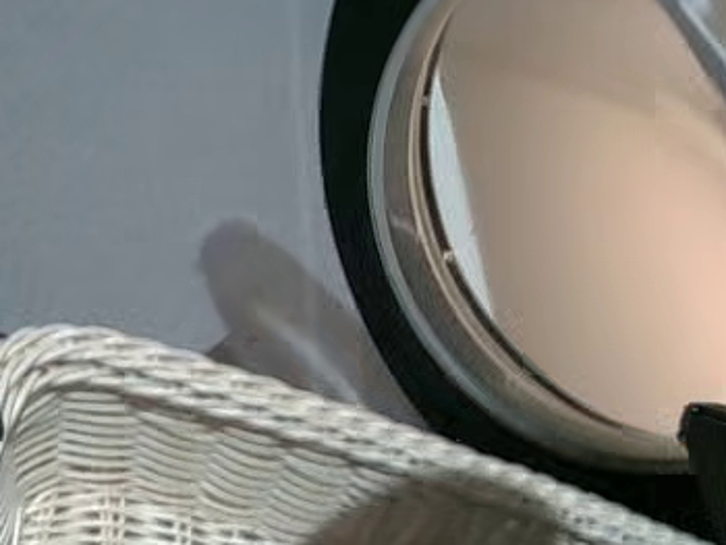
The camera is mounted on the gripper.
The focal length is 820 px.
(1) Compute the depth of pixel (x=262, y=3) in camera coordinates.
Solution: 109.0 cm
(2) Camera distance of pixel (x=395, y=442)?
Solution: 23.7 cm
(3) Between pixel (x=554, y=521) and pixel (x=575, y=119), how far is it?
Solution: 17.0 cm
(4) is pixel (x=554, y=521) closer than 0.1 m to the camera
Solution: No
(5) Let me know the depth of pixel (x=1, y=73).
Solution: 80.1 cm
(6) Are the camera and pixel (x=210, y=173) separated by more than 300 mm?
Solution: Yes
